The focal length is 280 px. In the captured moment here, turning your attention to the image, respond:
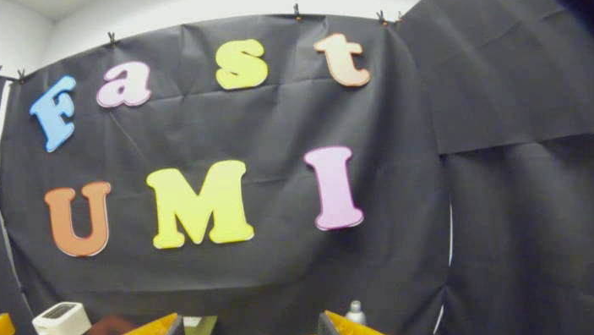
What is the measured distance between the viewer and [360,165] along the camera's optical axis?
95.3 centimetres

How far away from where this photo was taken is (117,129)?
85.4cm

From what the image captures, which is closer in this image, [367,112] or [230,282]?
[230,282]

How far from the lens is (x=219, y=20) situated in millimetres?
1063

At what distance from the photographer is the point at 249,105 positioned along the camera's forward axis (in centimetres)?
98.7

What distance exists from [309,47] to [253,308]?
1208 millimetres

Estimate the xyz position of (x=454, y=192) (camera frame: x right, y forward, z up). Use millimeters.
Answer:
(605, 909, -75)

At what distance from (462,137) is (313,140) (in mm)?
556

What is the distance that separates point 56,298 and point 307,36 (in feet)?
5.381

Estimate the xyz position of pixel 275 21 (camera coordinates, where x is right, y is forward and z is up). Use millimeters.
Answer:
(-58, 1123, 800)

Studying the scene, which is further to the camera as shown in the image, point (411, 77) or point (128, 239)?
point (411, 77)

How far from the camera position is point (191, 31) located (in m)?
1.028

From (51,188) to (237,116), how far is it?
77.2cm

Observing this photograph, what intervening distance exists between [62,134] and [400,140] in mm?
1313

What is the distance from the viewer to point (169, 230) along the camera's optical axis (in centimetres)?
81.4

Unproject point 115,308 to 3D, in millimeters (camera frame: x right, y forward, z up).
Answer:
(-613, 656, -532)

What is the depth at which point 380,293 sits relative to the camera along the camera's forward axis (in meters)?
0.867

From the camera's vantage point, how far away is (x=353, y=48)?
112.4cm

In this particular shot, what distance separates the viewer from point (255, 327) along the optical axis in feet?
2.567

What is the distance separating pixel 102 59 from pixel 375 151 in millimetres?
1223
